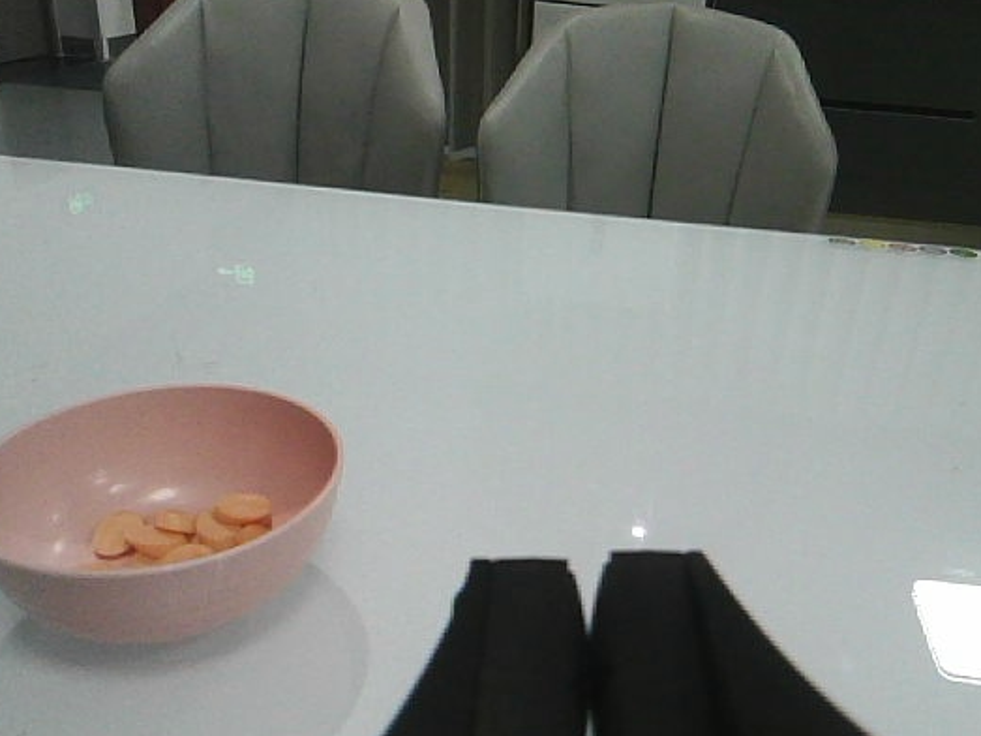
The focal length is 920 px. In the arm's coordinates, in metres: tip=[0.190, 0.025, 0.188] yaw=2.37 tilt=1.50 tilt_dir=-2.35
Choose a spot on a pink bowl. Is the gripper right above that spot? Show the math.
Pink bowl: pixel (152, 449)
Where the gripper would land: (590, 626)
Offset right in the image ≈ -0.184 m
Offset up in the image ≈ 0.263 m
Image right, in the arm's axes = (cos(yaw), sin(yaw)) = (cos(2.37), sin(2.37)) = (-0.717, 0.697)
Image up, in the arm's axes = (-sin(yaw), cos(yaw)) = (-0.697, -0.717)
Move = offset right * image right + offset up * image up = -0.184 * (-0.717, 0.697) + 0.263 * (-0.697, -0.717) = (-0.051, -0.317) m
New position = tip + move = (0.190, 0.025) + (-0.051, -0.317) = (0.139, -0.292) m
Distance to move = sqrt((-0.051)^2 + (-0.317)^2) = 0.321 m
Lined up (within 0.02 m)? 0.321 >= 0.02, so no
